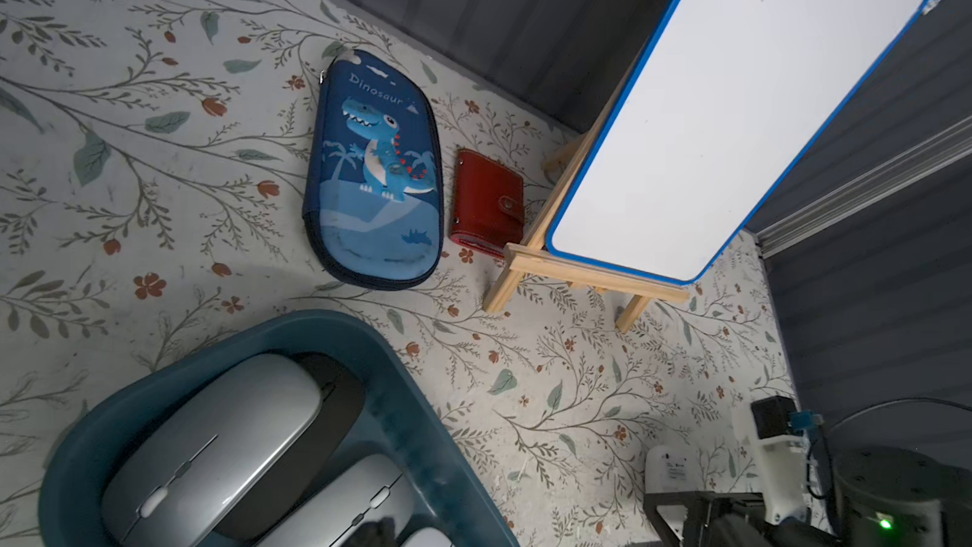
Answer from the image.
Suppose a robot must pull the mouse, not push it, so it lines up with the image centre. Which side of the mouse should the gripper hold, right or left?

right

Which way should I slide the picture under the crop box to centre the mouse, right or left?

right

